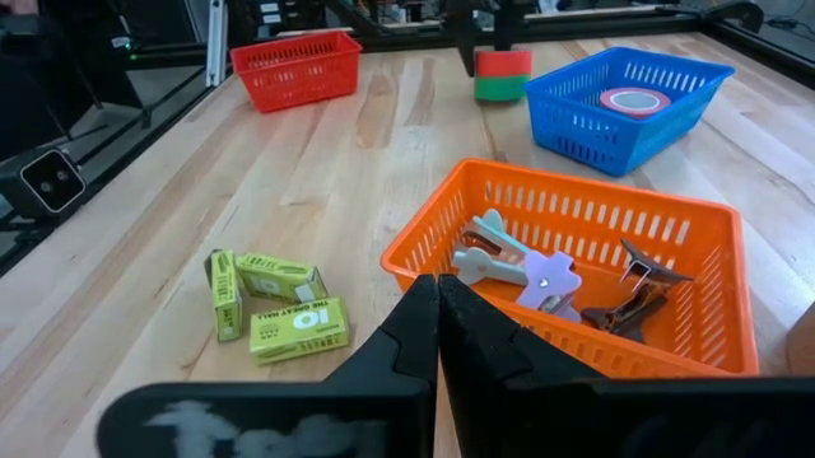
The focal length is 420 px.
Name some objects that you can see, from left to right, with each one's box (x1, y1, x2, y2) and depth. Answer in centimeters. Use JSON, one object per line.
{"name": "small green box", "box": [205, 251, 242, 341], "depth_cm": 24.8}
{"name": "orange plastic basket", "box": [232, 32, 362, 112], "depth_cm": 49.0}
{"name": "small green box", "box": [237, 253, 327, 304], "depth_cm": 25.1}
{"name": "small green box", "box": [250, 298, 349, 364], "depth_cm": 22.7}
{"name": "orange plastic basket", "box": [381, 160, 758, 378], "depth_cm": 18.7}
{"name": "light blue clip", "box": [452, 247, 527, 285], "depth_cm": 24.9}
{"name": "light blue clip", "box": [464, 209, 530, 265], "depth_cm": 26.3}
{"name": "green tape roll", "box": [475, 75, 530, 102], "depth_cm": 45.7}
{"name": "purple clip", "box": [517, 251, 582, 323], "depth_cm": 20.7}
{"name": "blue plastic basket", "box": [525, 47, 735, 176], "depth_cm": 34.5}
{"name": "pink tape roll", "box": [601, 88, 671, 120], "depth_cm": 38.2}

